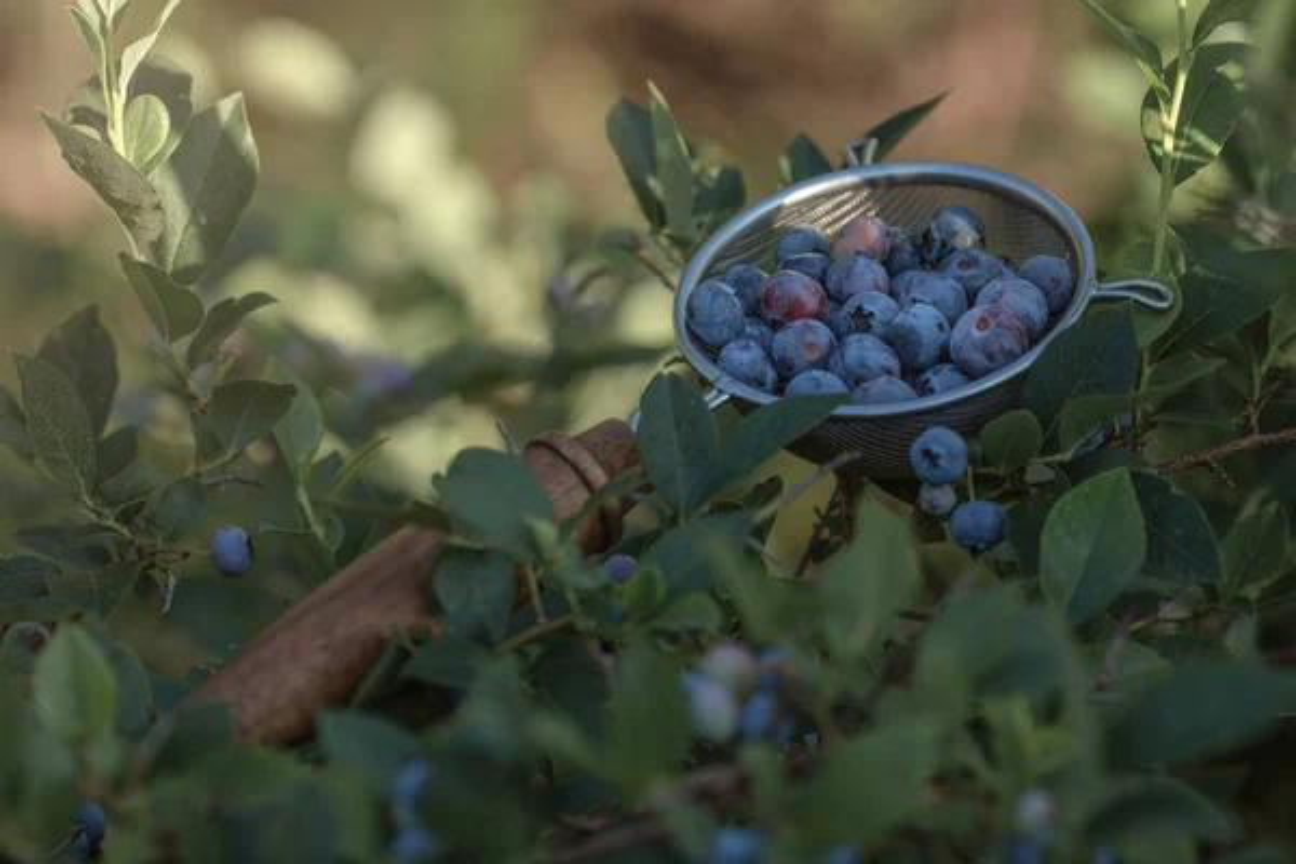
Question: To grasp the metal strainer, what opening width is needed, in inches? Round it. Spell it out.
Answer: Three inches

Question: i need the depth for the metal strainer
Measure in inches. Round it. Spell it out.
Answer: Twenty-one inches

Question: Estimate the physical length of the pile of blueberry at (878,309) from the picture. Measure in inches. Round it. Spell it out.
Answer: Three inches

